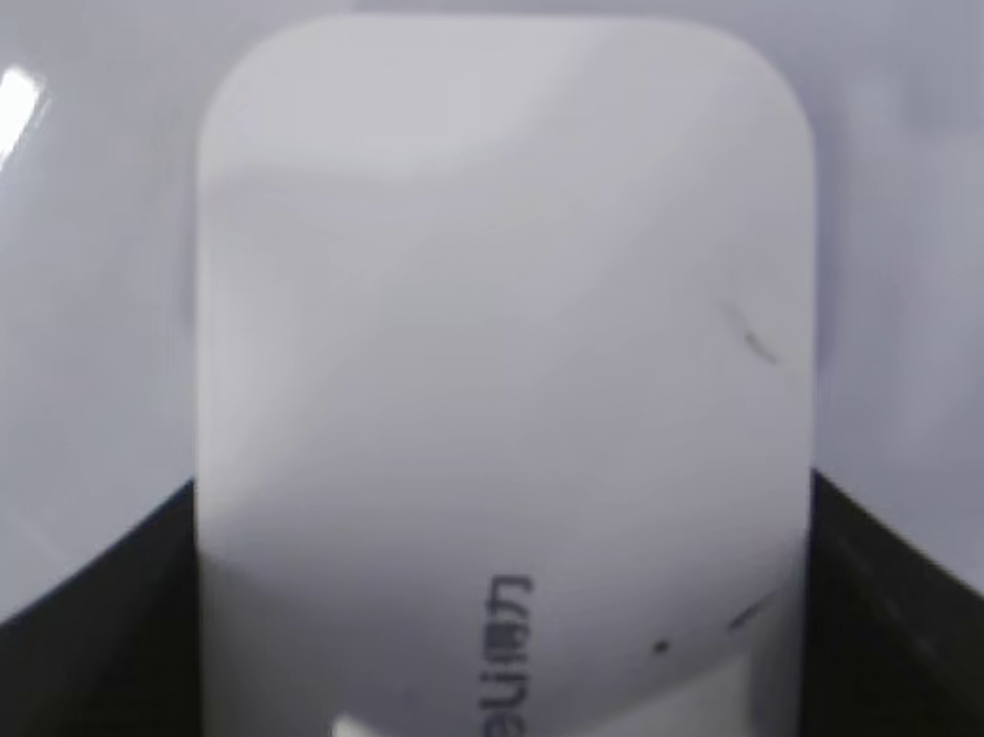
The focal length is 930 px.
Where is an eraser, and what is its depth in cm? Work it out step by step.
Location: (503, 385)
Edge pixels: (198, 408), (812, 408)
Size in pixels = 812 - 198 = 614 px
True size ~ 6.0 cm
Distance from the camera = focal length * true size / size in pixels = 930 * 6.0 / 614 = 9.1 cm
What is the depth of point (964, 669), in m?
0.07
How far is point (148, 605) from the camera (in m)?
0.08
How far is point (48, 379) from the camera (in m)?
0.13
